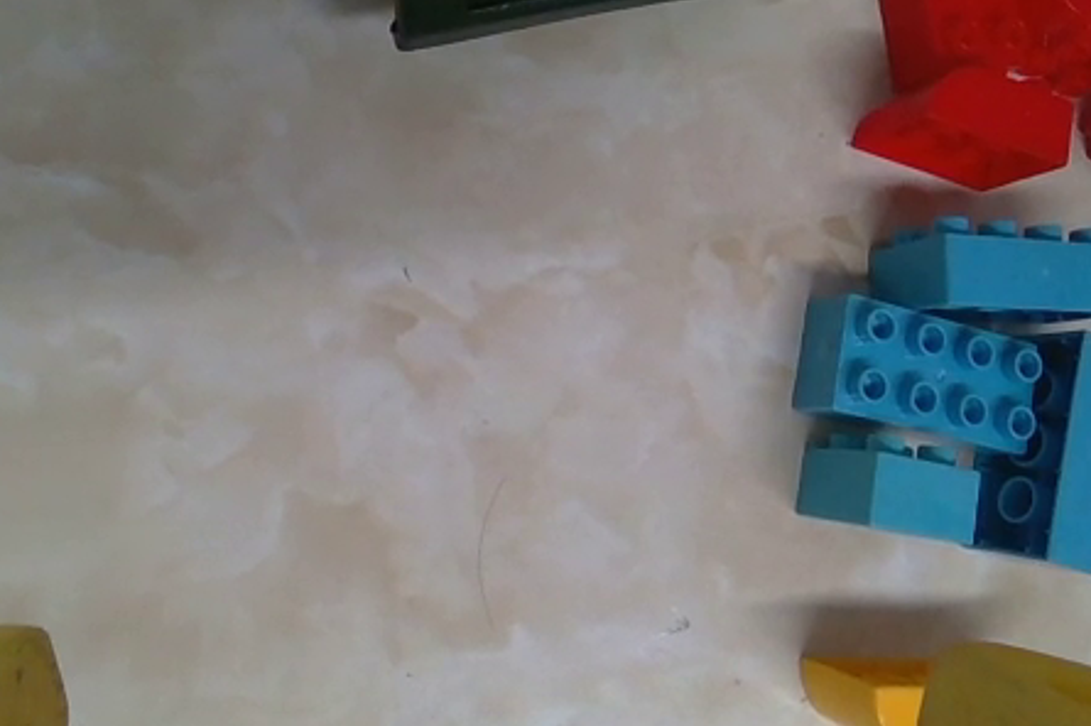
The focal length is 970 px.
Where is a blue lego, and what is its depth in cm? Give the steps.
Position in the image: (1006, 275)
Endpoints: (1000, 319), (1009, 221)
Apparent span = sqrt((1009 - 1000)^2 + (319 - 221)^2) = 98 px
Real span ≈ 2.7 cm
Distance from the camera = focal length * real span / apparent span = 970 * 2.7 / 98 = 26.7 cm
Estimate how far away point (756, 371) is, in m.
0.27
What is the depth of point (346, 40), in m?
0.24
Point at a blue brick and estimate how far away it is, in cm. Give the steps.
Position in the image: (881, 361)
Endpoints: (802, 347), (1030, 394)
Apparent span = sqrt((1030 - 802)^2 + (394 - 347)^2) = 233 px
Real span ≈ 6.6 cm
Distance from the camera = focal length * real span / apparent span = 970 * 6.6 / 233 = 27.5 cm
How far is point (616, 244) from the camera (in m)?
0.26
